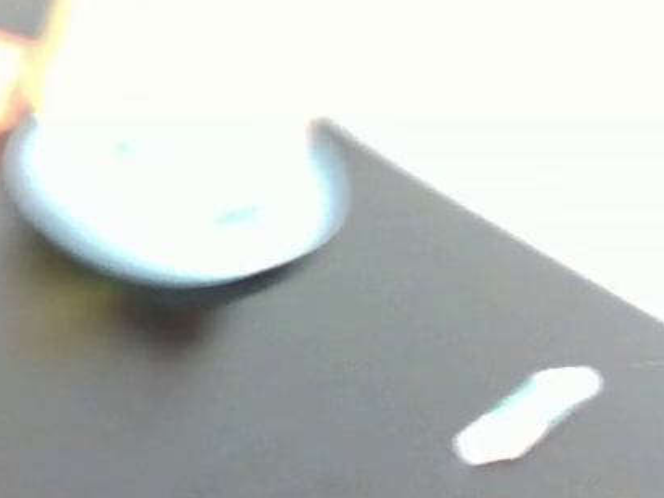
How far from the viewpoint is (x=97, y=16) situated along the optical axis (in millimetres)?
718

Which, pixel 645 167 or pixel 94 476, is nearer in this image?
pixel 94 476

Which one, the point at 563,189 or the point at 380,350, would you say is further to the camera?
the point at 563,189

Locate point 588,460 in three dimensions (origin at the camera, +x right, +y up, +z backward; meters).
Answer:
(0.144, -0.119, -0.557)

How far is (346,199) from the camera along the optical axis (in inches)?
26.12

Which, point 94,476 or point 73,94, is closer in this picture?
point 94,476

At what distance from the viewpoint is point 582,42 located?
26.34 inches

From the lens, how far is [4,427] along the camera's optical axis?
44.8 centimetres

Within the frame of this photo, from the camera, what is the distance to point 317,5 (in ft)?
2.439

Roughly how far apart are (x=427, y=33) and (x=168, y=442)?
377 mm

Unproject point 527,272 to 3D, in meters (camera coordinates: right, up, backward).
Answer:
(0.131, -0.016, -0.668)

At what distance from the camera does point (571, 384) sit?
59.6 cm

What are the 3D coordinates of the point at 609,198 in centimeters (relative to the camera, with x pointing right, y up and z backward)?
(19.3, 3.5, -70.3)

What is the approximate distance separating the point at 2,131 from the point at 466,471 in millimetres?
346

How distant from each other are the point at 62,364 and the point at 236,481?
4.24 inches

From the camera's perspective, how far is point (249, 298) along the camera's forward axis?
1.852 feet

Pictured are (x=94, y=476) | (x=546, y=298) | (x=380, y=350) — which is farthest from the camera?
(x=546, y=298)

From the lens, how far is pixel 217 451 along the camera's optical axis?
18.80 inches

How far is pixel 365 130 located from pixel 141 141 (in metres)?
0.183

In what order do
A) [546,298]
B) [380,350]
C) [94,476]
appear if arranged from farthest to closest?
[546,298]
[380,350]
[94,476]

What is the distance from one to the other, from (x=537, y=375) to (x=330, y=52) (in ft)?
0.994

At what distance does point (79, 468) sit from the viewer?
445mm

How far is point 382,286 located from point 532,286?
11.2 centimetres
